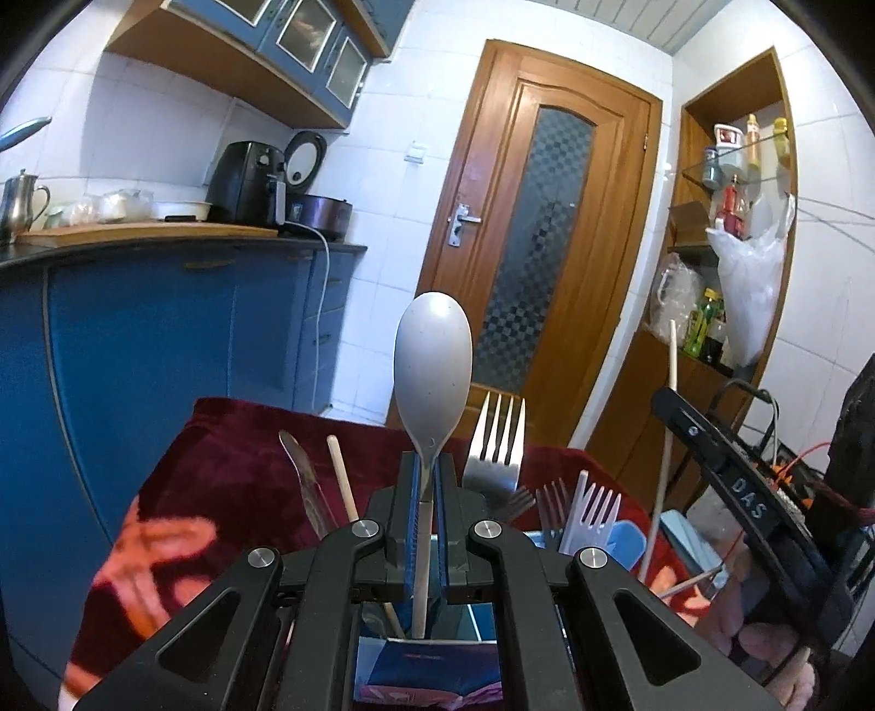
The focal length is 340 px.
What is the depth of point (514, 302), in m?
1.344
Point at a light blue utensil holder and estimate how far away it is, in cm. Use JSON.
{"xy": [618, 542], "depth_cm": 18.8}
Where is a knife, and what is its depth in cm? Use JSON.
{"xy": [298, 465], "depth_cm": 12.0}
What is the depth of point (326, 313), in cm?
125.5
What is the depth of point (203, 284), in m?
0.557
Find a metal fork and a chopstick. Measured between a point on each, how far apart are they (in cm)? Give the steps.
Metal fork: pixel (493, 448), depth ≈ 15.8 cm
Chopstick: pixel (342, 476), depth ≈ 14.3 cm
Difference across the image ≈ 7.0 cm
Depth difference = 15.8 - 14.3 = 1.5 cm
Straight-line distance = sqrt(difference across the image^2 + depth difference^2) = sqrt(7.0^2 + 1.5^2) = 7.2 cm
